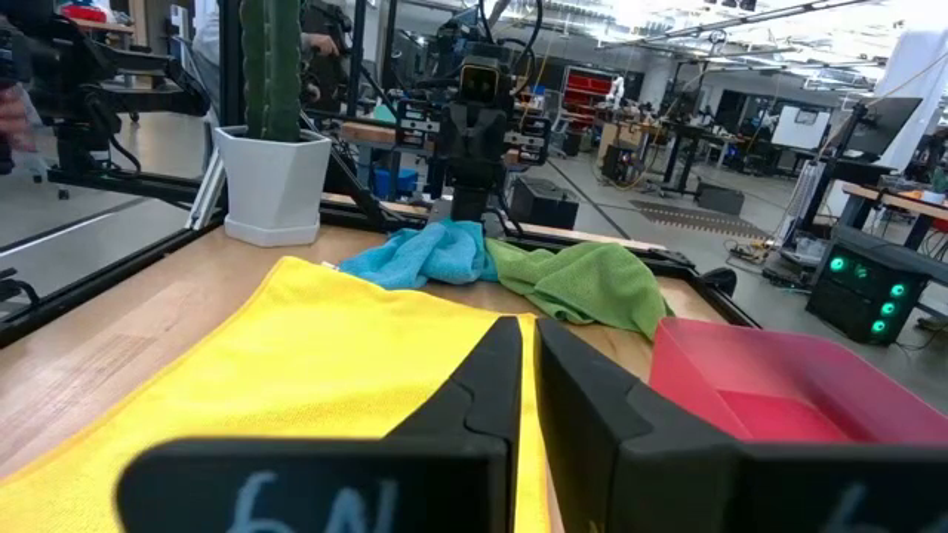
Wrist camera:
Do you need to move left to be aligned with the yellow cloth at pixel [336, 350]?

Yes

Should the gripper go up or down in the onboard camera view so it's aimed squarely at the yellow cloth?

Down

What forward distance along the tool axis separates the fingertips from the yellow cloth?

283 millimetres

